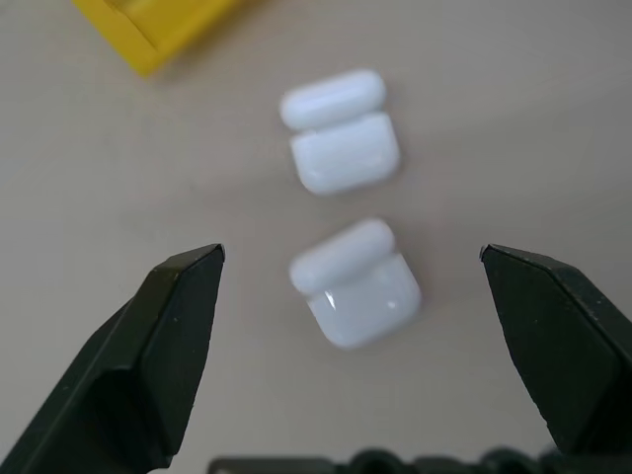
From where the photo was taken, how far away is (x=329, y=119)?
167mm

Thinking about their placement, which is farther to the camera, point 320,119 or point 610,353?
point 320,119

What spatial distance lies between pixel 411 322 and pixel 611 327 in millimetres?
116

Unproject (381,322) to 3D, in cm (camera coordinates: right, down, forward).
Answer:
(2.8, 3.6, 16.7)

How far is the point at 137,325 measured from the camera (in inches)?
2.46

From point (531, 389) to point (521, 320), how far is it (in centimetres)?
1.4

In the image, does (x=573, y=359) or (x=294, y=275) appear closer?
(x=573, y=359)

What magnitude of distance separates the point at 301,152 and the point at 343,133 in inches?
0.79

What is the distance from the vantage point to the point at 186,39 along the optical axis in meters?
0.17

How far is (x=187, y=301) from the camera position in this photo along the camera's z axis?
7.3 cm

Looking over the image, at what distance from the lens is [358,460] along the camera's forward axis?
0.170 ft

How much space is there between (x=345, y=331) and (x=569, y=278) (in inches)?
4.12

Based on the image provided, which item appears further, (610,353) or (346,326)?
(346,326)

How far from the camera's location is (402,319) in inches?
6.56

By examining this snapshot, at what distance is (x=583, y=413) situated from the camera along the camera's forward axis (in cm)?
6.5

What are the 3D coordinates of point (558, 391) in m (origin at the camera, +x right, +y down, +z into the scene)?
(0.045, 0.028, 0.071)

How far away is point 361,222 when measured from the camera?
0.607 feet

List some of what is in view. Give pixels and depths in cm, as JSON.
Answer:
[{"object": "yellow bin", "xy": [159, 35], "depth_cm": 16.7}]
